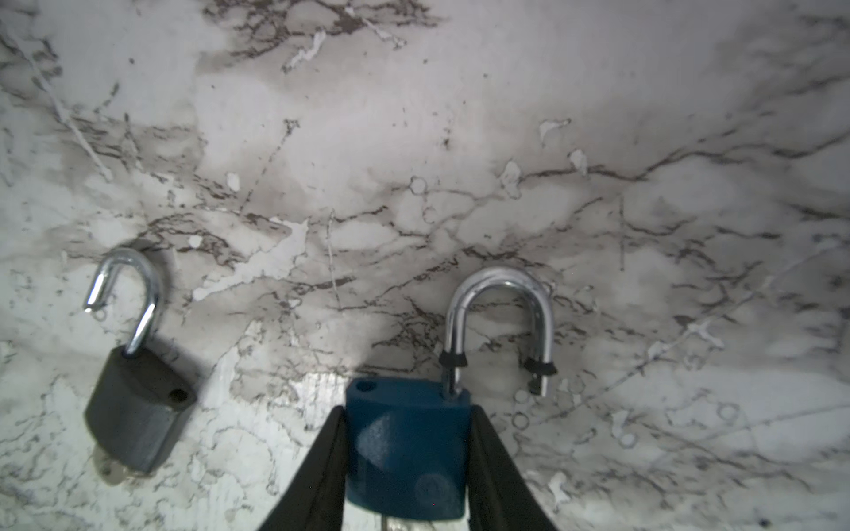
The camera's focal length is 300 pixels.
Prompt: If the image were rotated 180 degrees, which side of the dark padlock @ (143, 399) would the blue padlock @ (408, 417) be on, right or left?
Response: Left

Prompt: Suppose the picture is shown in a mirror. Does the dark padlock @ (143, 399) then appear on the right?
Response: Yes

